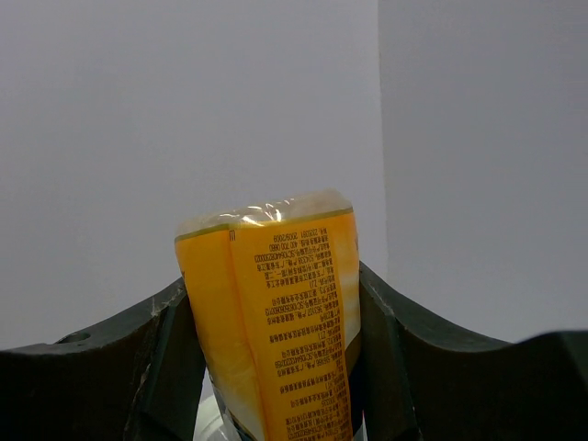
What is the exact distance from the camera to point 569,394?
35 millimetres

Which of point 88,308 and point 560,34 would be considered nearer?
point 560,34

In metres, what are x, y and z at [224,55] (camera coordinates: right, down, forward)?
(-0.090, -0.213, 0.459)

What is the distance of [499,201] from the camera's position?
420mm

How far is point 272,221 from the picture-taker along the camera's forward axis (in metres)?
0.105

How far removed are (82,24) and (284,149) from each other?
0.909ft

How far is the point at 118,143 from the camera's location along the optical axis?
43.5cm

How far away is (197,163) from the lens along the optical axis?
1.575ft

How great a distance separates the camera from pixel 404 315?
89 mm

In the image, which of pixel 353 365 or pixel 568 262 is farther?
pixel 568 262

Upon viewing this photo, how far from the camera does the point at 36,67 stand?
38.2 cm

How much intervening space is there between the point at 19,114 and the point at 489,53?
0.513 meters

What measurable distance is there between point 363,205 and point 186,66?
1.110 ft

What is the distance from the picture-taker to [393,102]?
54.5cm

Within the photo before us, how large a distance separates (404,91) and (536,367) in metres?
0.537

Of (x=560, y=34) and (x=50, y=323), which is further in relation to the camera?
(x=50, y=323)

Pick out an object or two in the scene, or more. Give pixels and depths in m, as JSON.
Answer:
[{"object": "orange bottle", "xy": [277, 322], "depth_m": 0.104}]

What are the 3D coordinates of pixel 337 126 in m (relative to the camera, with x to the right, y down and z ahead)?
(0.063, -0.147, 0.551)
